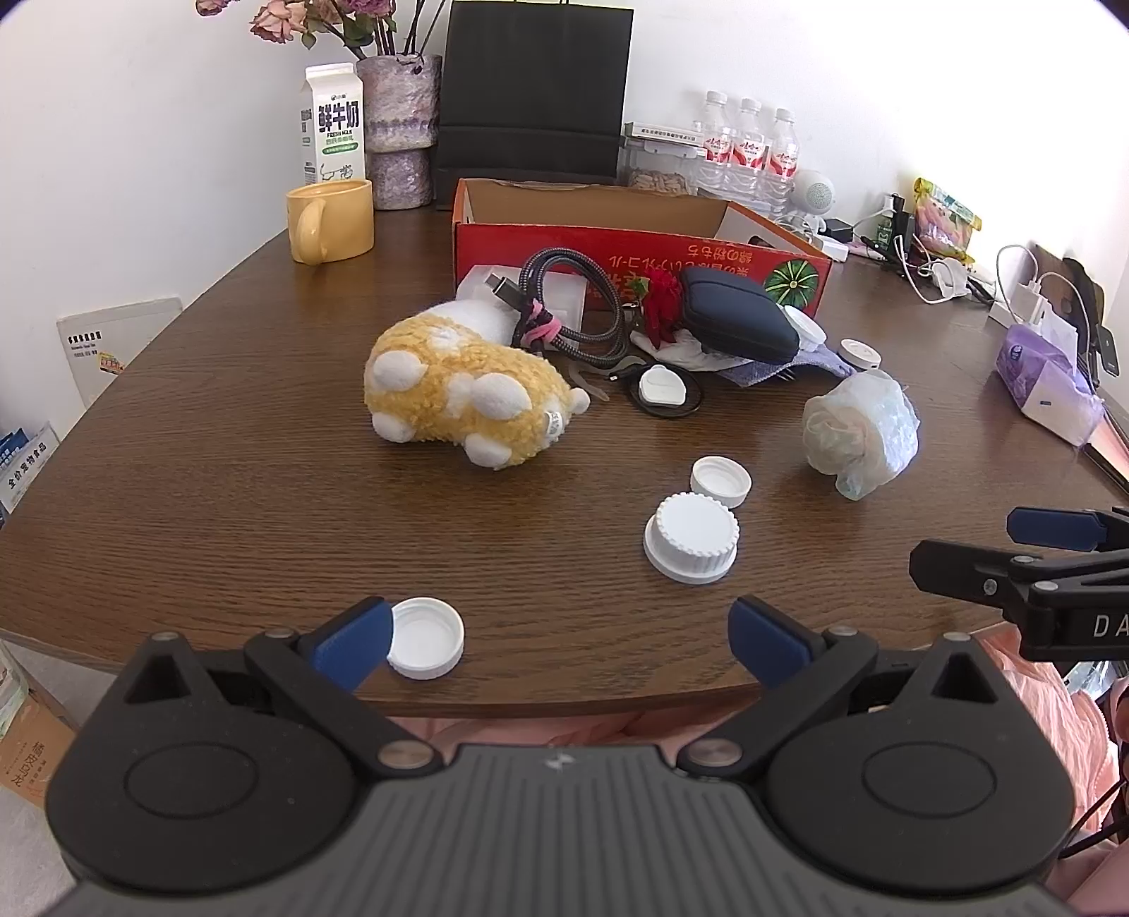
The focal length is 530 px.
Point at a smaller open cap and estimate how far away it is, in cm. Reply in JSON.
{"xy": [722, 482], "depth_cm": 24.6}
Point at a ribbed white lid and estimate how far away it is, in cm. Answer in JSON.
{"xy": [692, 538], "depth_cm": 20.7}
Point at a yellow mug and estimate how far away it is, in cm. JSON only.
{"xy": [330, 221], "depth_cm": 45.4}
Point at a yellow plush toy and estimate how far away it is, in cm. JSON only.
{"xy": [463, 392], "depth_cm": 22.7}
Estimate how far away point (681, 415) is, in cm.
29.9
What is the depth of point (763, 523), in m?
0.240
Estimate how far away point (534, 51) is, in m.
0.547
